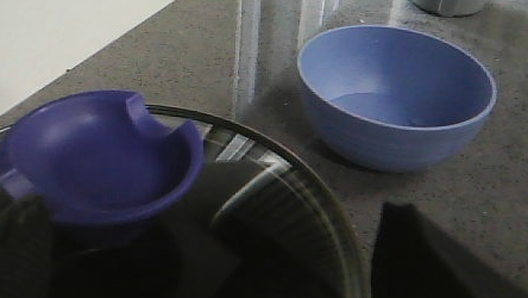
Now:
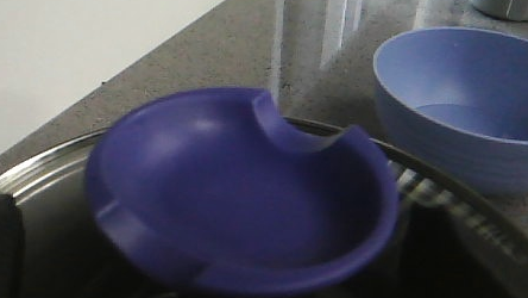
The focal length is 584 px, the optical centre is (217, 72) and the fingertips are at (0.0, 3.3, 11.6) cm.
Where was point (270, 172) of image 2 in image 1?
[132, 151]
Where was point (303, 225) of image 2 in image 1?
[145, 186]
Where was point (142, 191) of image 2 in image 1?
[36, 163]
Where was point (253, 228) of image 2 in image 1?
[113, 187]
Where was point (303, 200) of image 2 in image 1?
[150, 170]
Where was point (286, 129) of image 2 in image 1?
[147, 121]
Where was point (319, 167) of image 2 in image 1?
[164, 147]
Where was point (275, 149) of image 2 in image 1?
[138, 135]
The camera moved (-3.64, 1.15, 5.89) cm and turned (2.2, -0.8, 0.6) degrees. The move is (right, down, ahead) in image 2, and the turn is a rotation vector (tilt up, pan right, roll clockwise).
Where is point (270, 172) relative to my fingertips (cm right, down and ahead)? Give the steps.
Same point in image 1: (132, 151)
Lens distortion: small
Without the rotation = (132, 151) rotated by (-2.2, 0.8, -0.6) degrees = (141, 175)
Parallax in x = 141 - 270 = -129 px
Pixels from centre = 141 - 217 = -76 px
Depth = (focal length × move right - pixels from centre × move ahead) / parallax = (584 × (-3.64) - (-76) × 5.89) / (-129) = (-2125.76 - (-447.64)) / (-129) = -1678.12 / (-129) = 13.0 cm
Right of the camera = (x - centre x) × depth / focal length = (270 - 217) × 13.0 / 584 = 1.2 cm
Down from the camera = (y - centre y) × depth / focal length = (172 - 72) × 13.0 / 584 = 2.2 cm
From the fingertips = (right, down, depth) - fingertips = (1.2, 2.2, 13.0) - (0.0, 3.3, 11.6) = (1.2, -1.1, 1.4) cm
Between the fingers? no
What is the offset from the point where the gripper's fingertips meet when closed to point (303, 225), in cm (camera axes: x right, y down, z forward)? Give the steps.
Same point in image 1: (145, 186)
Lens distortion: small
Without the rotation = (145, 186) rotated by (-2.2, 0.8, -0.6) degrees = (154, 210)
Parallax in x = 154 - 303 = -149 px
Pixels from centre = 154 - 217 = -63 px
Depth = (focal length × move right - pixels from centre × move ahead) / parallax = (584 × (-3.64) - (-63) × 5.89) / (-149) = (-2125.76 - (-371.07)) / (-149) = -1754.69 / (-149) = 11.8 cm
Right of the camera = (x - centre x) × depth / focal length = (303 - 217) × 11.8 / 584 = 1.7 cm
Down from the camera = (y - centre y) × depth / focal length = (225 - 72) × 11.8 / 584 = 3.1 cm
From the fingertips = (right, down, depth) - fingertips = (1.7, 3.1, 11.8) - (0.0, 3.3, 11.6) = (1.7, -0.2, 0.2) cm
Between the fingers? yes
